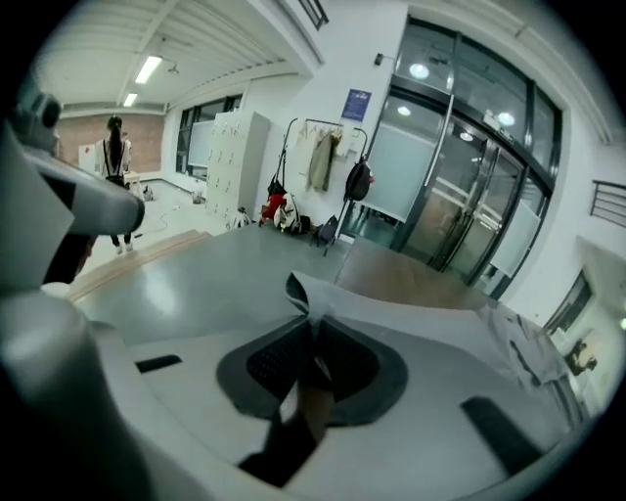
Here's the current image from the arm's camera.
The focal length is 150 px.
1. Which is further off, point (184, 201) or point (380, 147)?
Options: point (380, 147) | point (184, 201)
point (184, 201)
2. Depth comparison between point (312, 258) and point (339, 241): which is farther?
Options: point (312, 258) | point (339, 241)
point (339, 241)
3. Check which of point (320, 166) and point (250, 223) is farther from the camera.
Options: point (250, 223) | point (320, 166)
point (250, 223)
